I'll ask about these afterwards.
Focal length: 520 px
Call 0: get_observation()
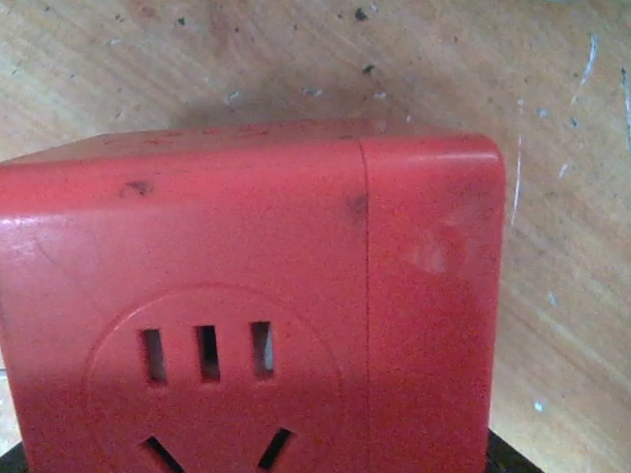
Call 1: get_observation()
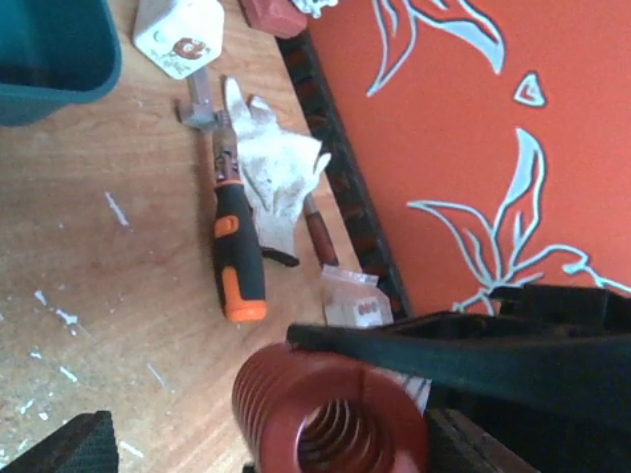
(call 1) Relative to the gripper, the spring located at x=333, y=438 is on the right.
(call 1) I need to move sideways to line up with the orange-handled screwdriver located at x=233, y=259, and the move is 2.7 centimetres to the left.
